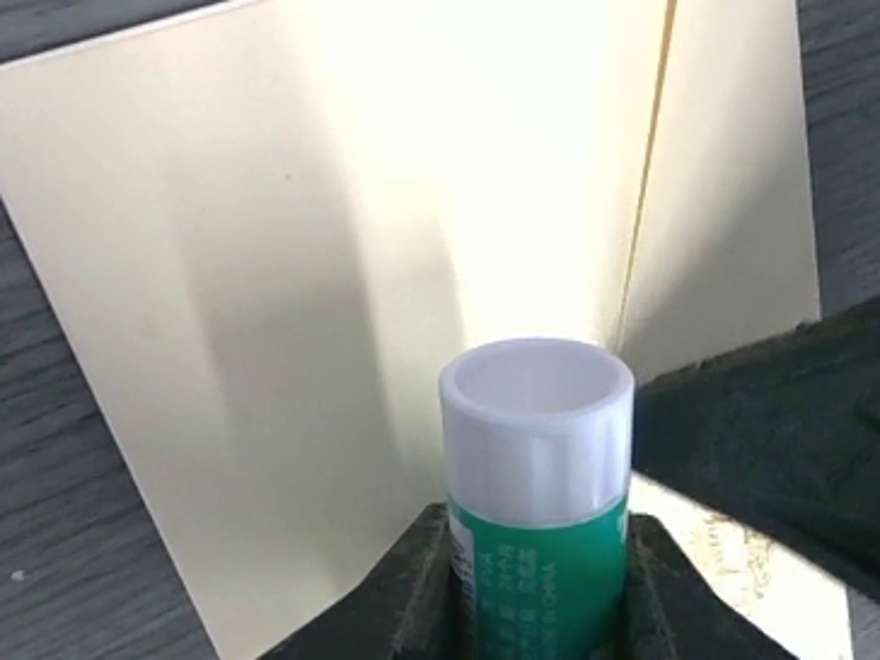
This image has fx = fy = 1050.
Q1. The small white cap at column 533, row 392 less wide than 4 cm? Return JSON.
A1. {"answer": true}

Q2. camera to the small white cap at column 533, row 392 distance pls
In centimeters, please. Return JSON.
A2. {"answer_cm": 10.2}

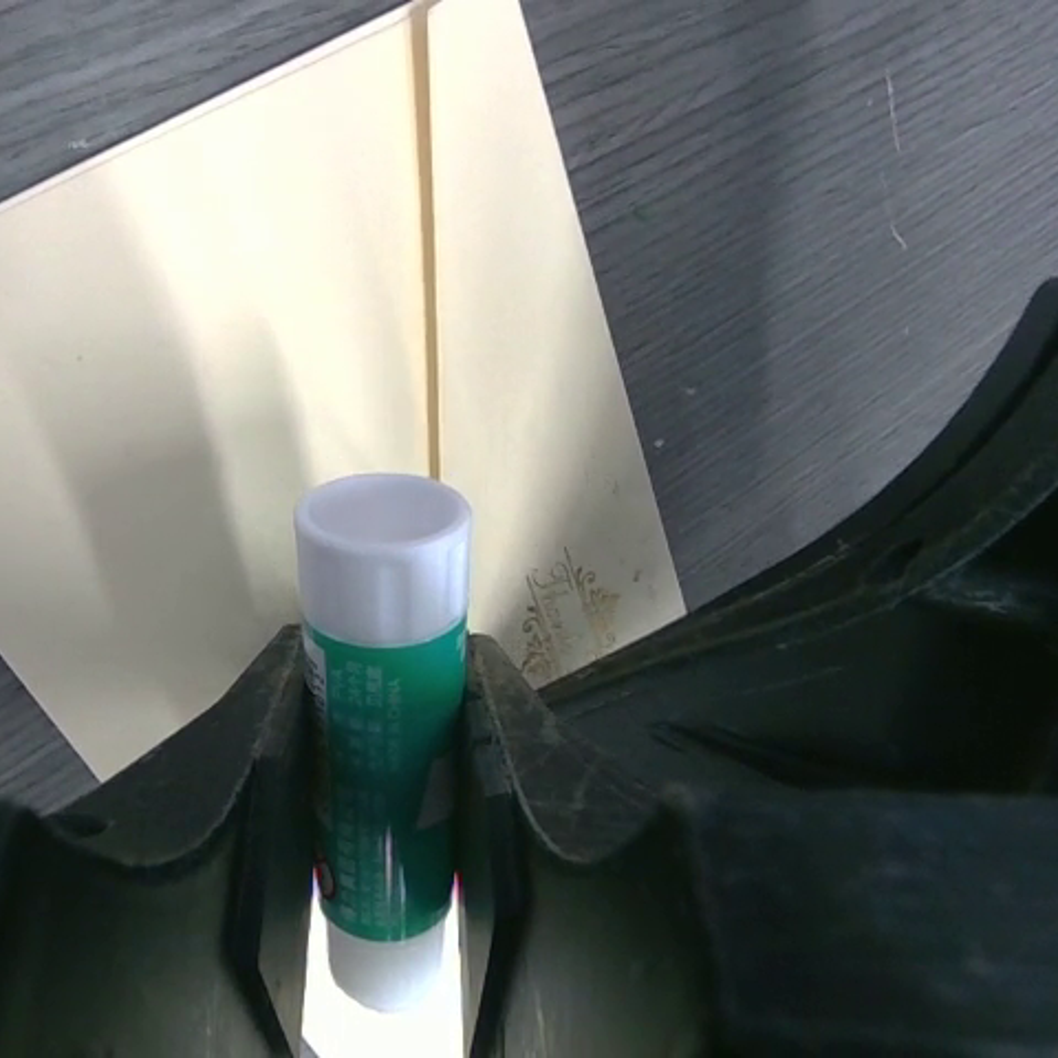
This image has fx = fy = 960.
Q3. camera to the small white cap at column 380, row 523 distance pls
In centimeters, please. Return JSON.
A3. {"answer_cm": 10.2}

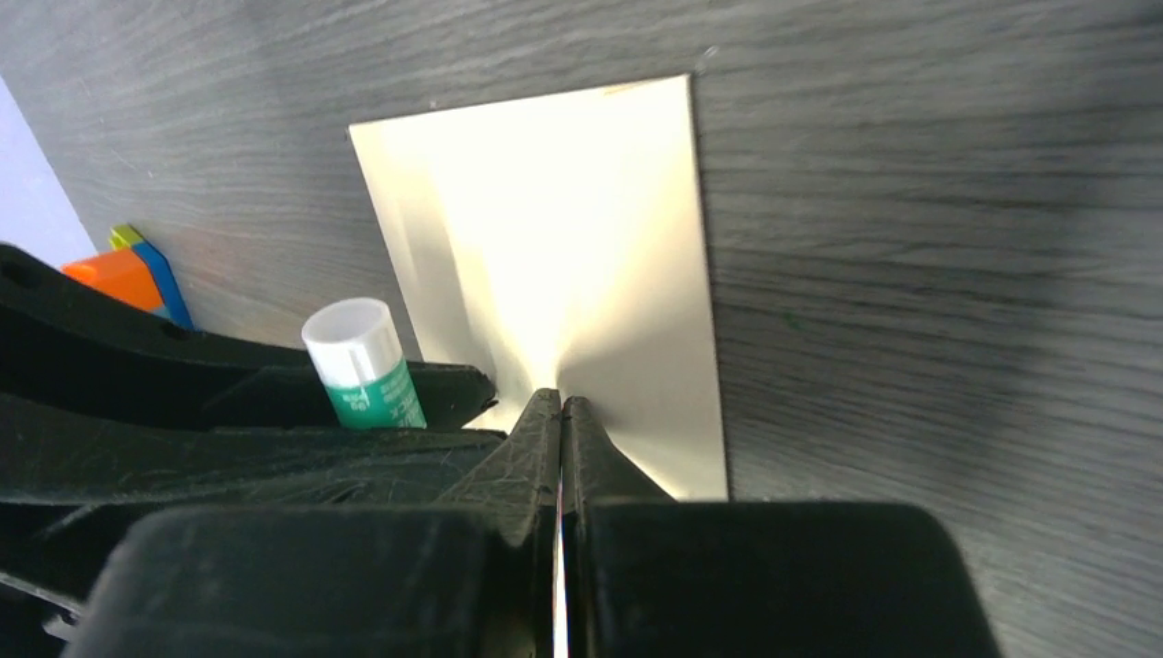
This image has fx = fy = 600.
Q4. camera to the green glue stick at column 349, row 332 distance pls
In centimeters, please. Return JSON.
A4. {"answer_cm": 12.7}

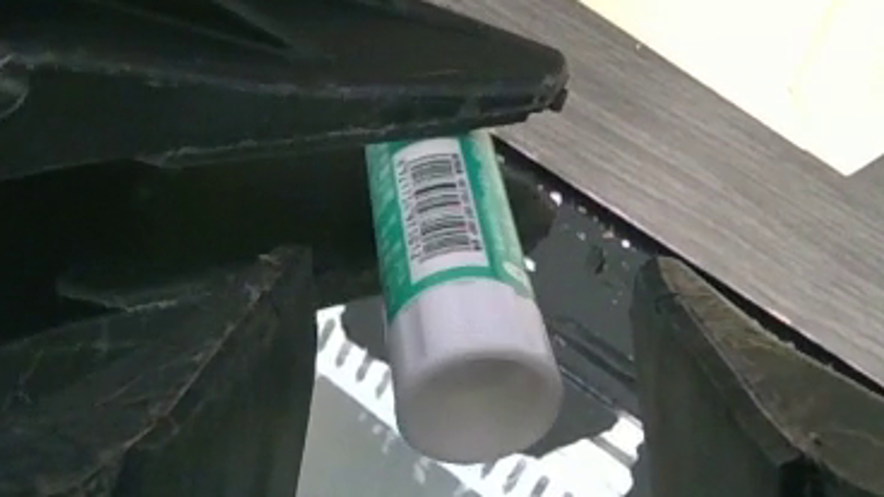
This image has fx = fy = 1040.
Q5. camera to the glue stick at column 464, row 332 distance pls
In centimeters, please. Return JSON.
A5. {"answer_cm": 11.9}

